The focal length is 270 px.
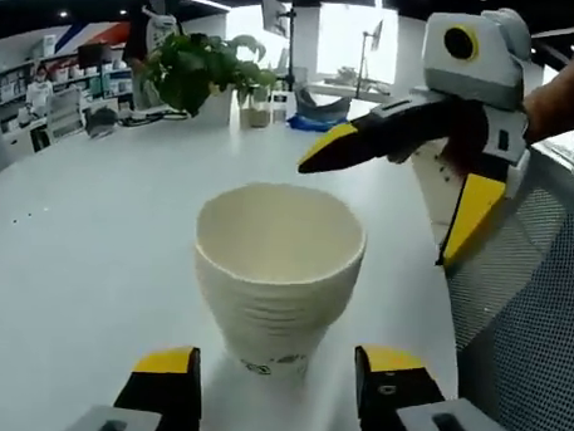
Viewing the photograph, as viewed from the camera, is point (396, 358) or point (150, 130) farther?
point (150, 130)

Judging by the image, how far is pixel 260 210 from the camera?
0.452 ft

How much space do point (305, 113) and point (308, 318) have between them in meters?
0.71

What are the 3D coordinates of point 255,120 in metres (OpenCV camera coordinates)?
(-0.089, -0.278, 0.735)

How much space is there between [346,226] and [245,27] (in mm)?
6257

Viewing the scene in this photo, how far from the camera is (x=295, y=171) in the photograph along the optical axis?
1.514ft

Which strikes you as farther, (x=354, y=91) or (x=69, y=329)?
(x=354, y=91)

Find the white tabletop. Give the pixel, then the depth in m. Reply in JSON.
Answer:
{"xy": [57, 263], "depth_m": 0.219}

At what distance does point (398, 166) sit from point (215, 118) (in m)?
0.53

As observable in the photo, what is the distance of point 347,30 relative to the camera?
4.51 meters

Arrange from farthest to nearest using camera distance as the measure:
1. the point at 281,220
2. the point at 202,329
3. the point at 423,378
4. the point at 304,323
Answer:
the point at 202,329, the point at 281,220, the point at 304,323, the point at 423,378

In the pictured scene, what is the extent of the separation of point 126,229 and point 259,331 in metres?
0.27

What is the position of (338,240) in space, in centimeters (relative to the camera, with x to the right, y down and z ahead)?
(2.5, 1.2, 12.8)

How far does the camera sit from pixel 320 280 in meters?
0.09

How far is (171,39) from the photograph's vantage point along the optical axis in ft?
2.03

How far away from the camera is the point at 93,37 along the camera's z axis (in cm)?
343.3

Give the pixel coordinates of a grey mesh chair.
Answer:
[572,326]

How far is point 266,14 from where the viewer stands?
1620 mm

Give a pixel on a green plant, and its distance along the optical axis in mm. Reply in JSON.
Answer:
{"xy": [197, 68], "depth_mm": 567}

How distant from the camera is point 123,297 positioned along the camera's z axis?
0.652ft
